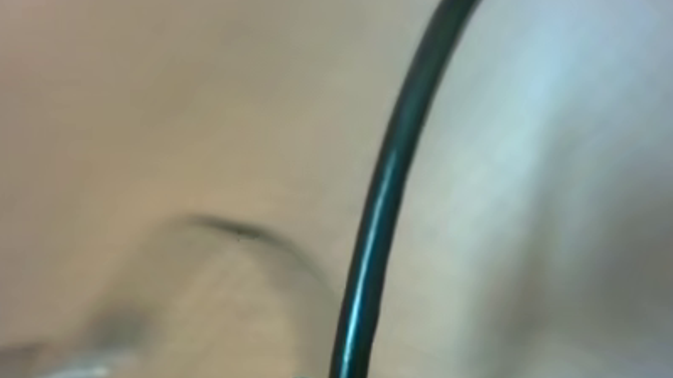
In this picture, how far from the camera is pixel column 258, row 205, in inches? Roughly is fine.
11 inches

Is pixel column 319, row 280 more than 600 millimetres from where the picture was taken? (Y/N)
N

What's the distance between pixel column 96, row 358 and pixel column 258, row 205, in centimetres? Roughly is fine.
15 centimetres

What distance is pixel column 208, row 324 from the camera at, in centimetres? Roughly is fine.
30 centimetres

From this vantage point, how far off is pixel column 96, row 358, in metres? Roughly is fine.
0.34 metres

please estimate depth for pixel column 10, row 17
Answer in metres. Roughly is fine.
0.39 metres

